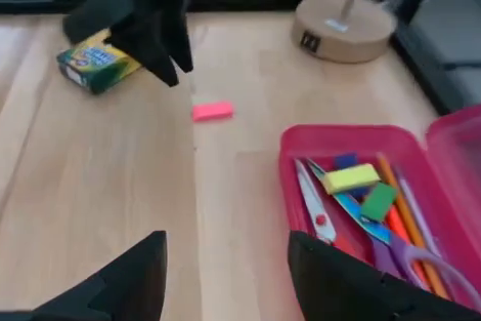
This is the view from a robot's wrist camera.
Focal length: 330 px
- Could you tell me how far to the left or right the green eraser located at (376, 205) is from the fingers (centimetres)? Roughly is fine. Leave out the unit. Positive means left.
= -16
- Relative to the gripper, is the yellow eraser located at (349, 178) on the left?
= Nope
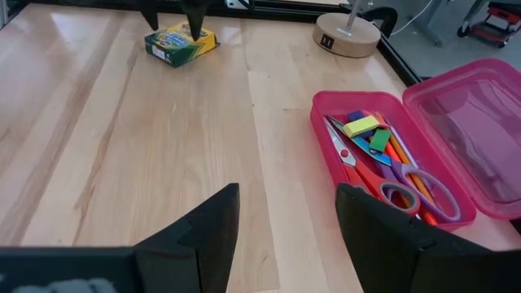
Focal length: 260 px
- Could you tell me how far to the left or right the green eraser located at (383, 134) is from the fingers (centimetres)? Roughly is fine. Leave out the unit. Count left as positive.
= -16
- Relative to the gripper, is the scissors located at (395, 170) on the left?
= Nope
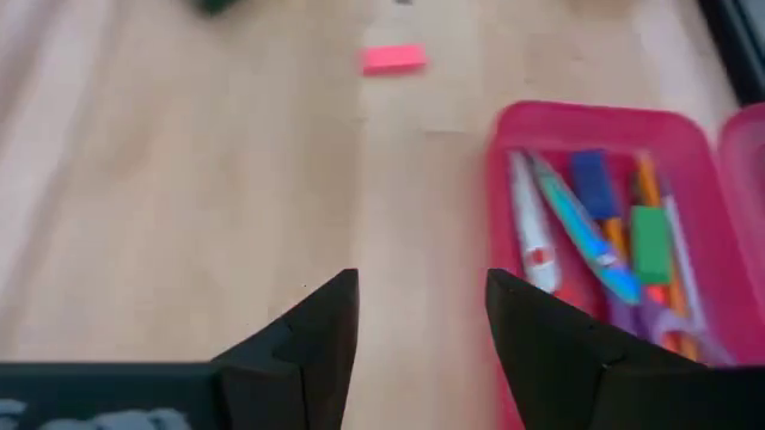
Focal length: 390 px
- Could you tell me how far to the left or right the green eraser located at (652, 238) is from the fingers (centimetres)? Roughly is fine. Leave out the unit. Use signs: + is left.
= -15
